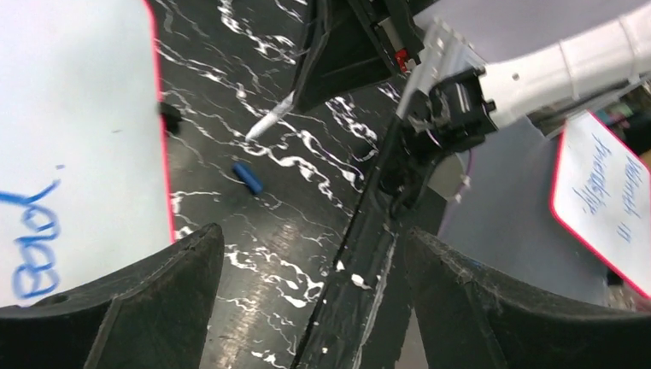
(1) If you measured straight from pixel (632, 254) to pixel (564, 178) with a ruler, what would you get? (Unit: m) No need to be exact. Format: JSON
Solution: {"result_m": 0.20}
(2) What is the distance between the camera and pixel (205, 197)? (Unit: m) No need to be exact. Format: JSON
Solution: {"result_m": 0.40}
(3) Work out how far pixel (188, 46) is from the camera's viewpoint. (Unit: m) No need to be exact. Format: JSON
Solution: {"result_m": 0.45}
